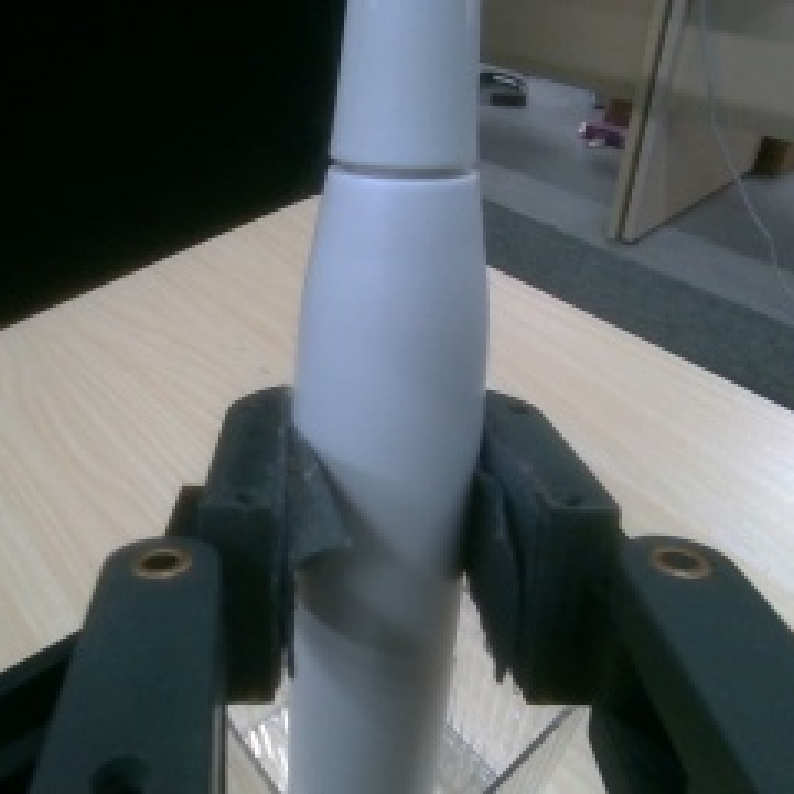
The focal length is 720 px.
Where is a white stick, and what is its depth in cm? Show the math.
Pixel: (392, 355)
Opposite edges: (295, 396), (481, 398)
Size in pixels = sqrt((481 - 295)^2 + (398 - 396)^2) = 186 px
Physical size: about 2.3 cm
Distance = focal length * physical size / size in pixels = 720 * 2.3 / 186 = 8.9 cm
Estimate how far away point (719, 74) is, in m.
1.453
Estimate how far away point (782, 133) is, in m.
1.410
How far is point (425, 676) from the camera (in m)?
0.098
